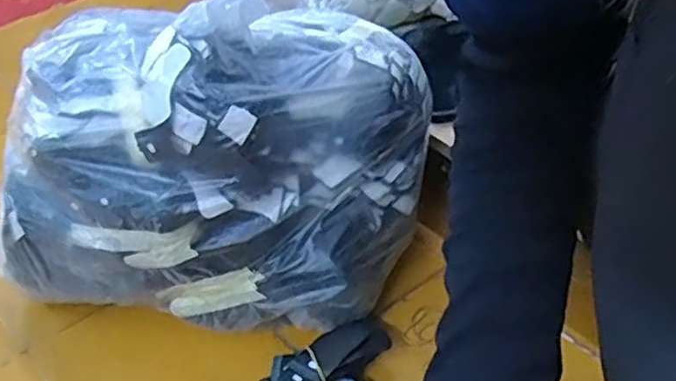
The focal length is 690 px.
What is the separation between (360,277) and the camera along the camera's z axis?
63.1 centimetres

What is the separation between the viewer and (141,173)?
563mm

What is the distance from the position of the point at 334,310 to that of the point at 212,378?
0.132 metres

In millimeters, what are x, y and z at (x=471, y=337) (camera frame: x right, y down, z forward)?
(65, 73, 336)

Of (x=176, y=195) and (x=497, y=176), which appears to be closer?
(x=497, y=176)

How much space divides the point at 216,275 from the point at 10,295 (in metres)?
0.255

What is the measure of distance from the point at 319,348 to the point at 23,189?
0.300 metres

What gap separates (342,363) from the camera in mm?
597

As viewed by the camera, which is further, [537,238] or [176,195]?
[176,195]

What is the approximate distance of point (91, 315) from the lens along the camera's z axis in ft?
2.248

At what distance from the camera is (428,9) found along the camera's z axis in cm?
87.6

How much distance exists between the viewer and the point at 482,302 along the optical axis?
0.348 m

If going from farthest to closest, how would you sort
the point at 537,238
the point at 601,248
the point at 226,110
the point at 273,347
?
the point at 273,347
the point at 226,110
the point at 537,238
the point at 601,248

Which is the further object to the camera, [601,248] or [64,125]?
[64,125]

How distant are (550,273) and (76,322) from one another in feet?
1.645

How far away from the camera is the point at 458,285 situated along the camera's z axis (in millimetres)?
361

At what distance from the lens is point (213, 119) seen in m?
0.537

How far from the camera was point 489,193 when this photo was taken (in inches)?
14.72

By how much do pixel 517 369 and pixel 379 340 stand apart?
29.4cm

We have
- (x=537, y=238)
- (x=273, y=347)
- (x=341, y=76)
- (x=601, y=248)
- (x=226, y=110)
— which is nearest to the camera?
(x=601, y=248)

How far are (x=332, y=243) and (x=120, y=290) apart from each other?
0.653 feet

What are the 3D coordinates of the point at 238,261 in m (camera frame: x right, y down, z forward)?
(-0.088, 0.064, 0.602)

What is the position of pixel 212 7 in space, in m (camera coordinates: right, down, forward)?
(-0.098, -0.140, 0.555)
